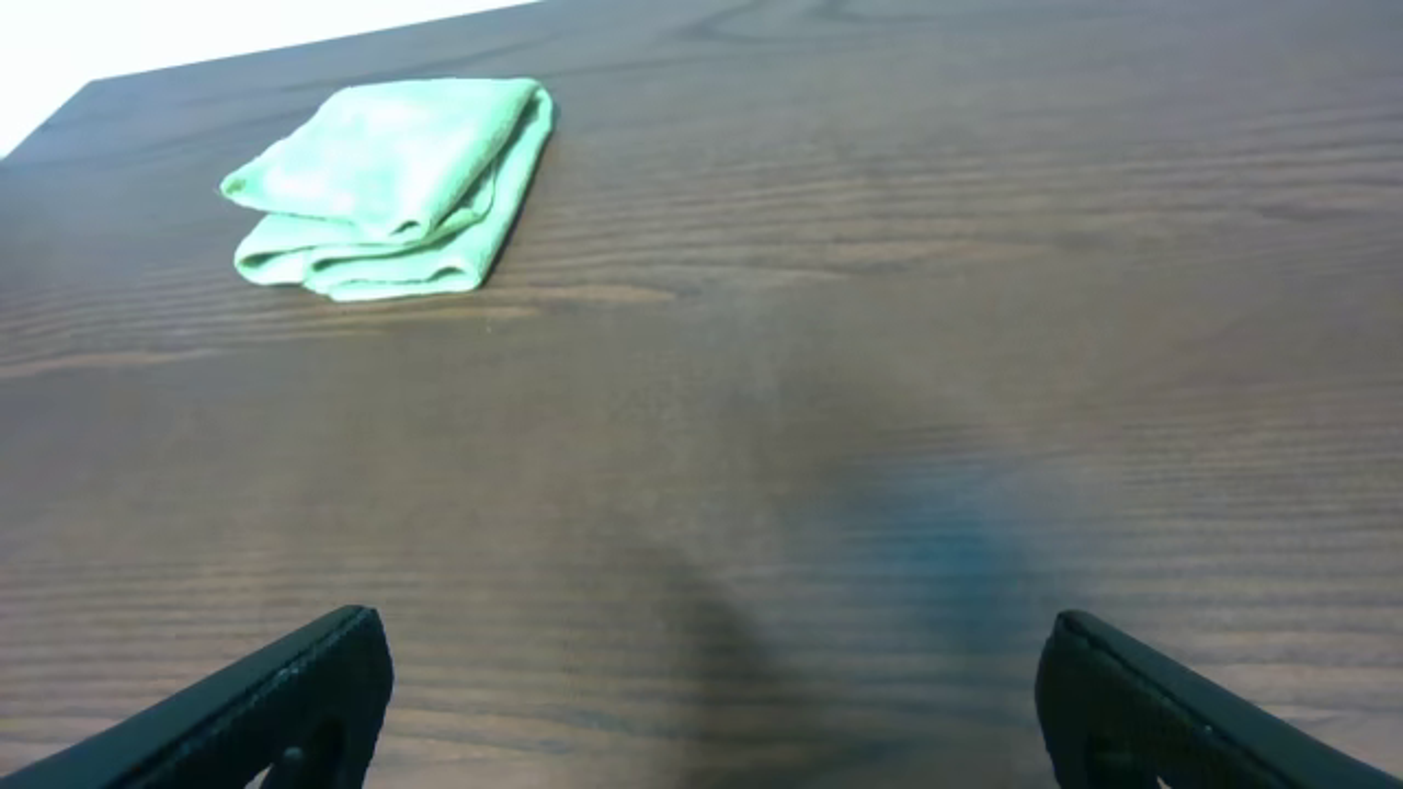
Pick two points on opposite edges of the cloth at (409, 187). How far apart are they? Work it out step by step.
Real span ≈ 15.2 cm
Edge pixels: (241, 203), (531, 177)
Span in pixels = sqrt((531 - 241)^2 + (203 - 177)^2) = 291 px
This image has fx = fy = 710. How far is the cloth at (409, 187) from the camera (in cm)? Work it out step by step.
Depth = focal length * real span / span in pixels = 710 * 15.2 / 291 = 37.1 cm
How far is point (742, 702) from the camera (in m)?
0.20
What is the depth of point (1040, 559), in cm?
21.1
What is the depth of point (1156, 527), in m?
0.21
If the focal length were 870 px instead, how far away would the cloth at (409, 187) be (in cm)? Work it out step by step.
Depth = focal length * real span / span in pixels = 870 * 15.2 / 291 = 45.4 cm
